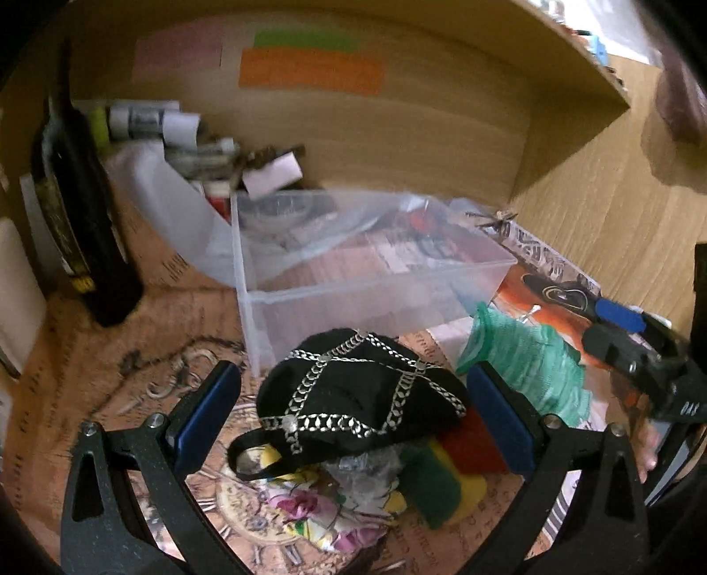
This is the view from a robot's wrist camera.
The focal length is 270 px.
Input: At what distance from the camera does the spot at pixel (x=317, y=513) appear (cm)? Reply in plain English.
Output: In camera coordinates, the spot at pixel (x=317, y=513) has a depth of 9.7 cm.
Input: camera to the green-and-yellow sponge at pixel (x=435, y=480) distance pls
Give it in cm. Reply in plain English.
Output: The depth of the green-and-yellow sponge at pixel (x=435, y=480) is 10.5 cm.
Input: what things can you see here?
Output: a dark bottle, a clear plastic bin, a black item with silver chains, a bunched green cloth, a green and yellow sponge, some crumpled colorful material, and various papers and clutter at the back.
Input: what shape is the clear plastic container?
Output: rectangular, with an open top
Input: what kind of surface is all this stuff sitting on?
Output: a surface with a brown printed covering
